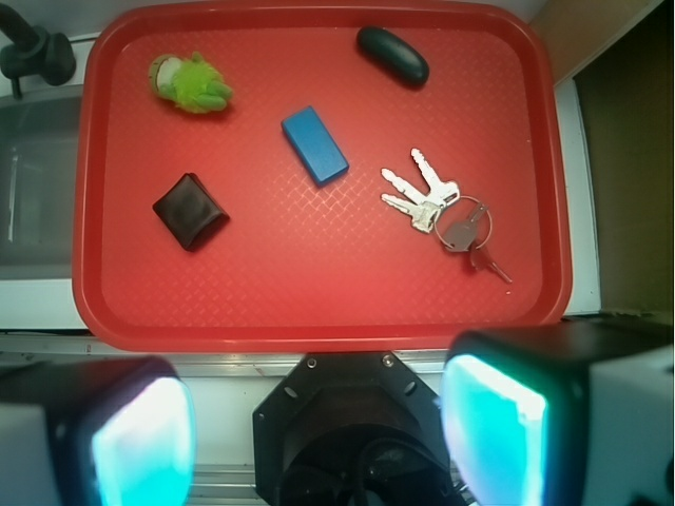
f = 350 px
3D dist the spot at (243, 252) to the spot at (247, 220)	2.8 centimeters
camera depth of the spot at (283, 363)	30.1 centimeters
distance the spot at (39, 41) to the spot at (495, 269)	47.5 centimeters
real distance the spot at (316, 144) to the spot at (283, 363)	19.1 centimeters
